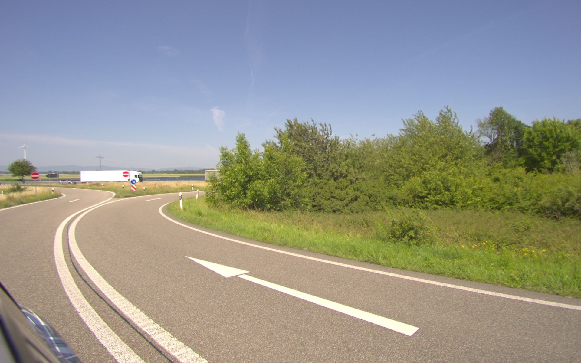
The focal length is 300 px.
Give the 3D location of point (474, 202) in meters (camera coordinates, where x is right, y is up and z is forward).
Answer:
(12.52, -1.42, 20.02)

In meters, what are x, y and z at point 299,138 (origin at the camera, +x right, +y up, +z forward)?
(1.28, 3.78, 28.05)

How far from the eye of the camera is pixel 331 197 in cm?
2306

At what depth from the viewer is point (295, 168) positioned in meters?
19.6

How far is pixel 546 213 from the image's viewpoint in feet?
56.2

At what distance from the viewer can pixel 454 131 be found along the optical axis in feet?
87.1

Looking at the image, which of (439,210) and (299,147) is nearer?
(439,210)

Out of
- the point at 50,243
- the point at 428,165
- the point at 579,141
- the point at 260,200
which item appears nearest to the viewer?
the point at 50,243

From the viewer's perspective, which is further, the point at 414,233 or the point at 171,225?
the point at 171,225

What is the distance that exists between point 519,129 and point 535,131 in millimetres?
12456

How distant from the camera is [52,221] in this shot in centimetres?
1295

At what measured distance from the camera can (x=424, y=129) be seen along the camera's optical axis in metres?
27.5

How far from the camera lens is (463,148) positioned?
27.1 metres

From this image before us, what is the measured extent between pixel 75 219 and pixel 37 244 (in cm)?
684

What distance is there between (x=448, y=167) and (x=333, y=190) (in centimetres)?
817

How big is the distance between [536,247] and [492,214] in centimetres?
1169

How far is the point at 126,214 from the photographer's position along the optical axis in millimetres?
16483

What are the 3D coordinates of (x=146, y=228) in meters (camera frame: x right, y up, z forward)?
(-5.03, -1.70, 10.93)

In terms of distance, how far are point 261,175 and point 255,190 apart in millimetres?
2386

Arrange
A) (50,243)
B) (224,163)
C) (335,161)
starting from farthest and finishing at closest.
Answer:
(335,161) > (224,163) > (50,243)

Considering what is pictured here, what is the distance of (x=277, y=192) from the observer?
17.0 meters

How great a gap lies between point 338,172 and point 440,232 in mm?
18662

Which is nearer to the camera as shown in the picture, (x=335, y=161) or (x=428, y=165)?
(x=428, y=165)
